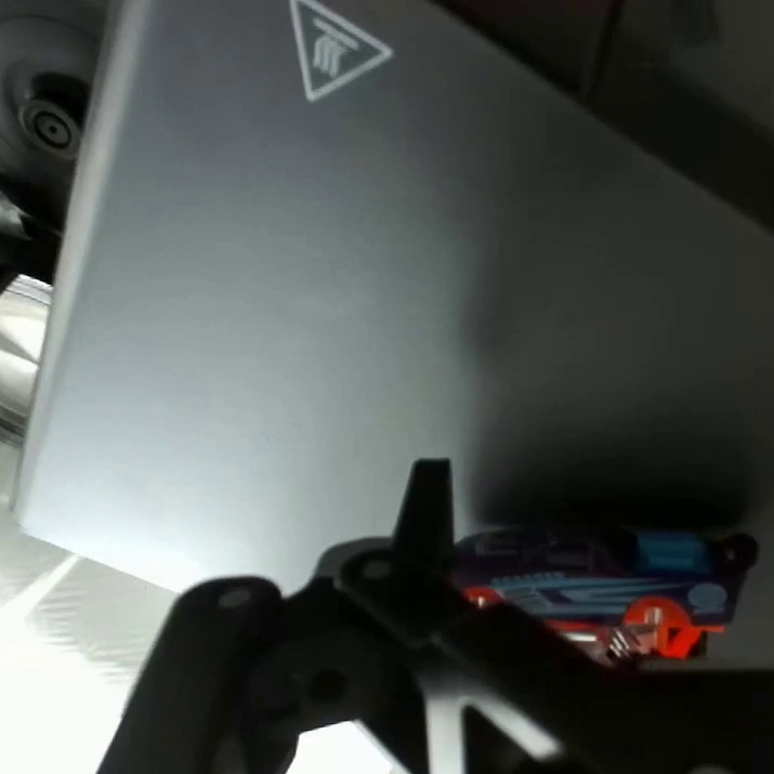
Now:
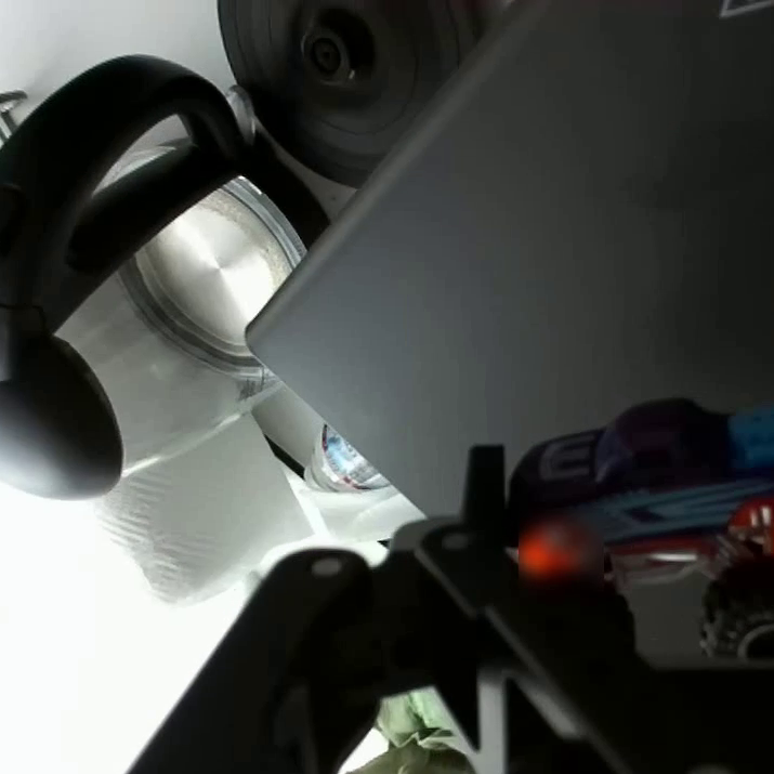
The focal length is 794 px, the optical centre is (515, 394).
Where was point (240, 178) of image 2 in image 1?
[22, 278]
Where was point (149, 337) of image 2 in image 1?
[2, 450]
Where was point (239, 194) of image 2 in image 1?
[28, 293]
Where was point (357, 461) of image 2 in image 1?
hidden
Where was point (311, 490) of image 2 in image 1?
hidden
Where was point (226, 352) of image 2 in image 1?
hidden
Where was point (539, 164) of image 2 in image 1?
[206, 296]
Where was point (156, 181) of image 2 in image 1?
out of view
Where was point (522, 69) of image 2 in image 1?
[134, 205]
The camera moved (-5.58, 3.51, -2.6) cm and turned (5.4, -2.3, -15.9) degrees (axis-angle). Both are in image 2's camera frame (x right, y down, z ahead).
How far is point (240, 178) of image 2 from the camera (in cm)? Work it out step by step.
In image 1: (22, 278)
Lens distortion: small
Without the rotation = (22, 278) rotated by (-5.4, 2.3, 15.9) degrees = (111, 234)
Parallax in x = 111 − 240 = -129 px
Pixels from centre = 111 − 515 = -404 px
Depth = (focal length × move right − pixels from centre × move ahead) / parallax = (794 × (-5.58) − (-404) × (-2.6)) / (-129) = (-4430.52 − 1050.4) / (-129) = -5480.92 / (-129) = 42.5 cm
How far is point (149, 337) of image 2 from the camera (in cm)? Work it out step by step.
In image 1: (2, 450)
Lens distortion: small
Without the rotation = (2, 450) rotated by (-5.4, 2.3, 15.9) degrees = (38, 387)
Parallax in x = 38 − 149 = -111 px
Pixels from centre = 38 − 515 = -477 px
Depth = (focal length × move right − pixels from centre × move ahead) / parallax = (794 × (-5.58) − (-477) × (-2.6)) / (-111) = (-4430.52 − 1240.2) / (-111) = -5670.72 / (-111) = 51.1 cm
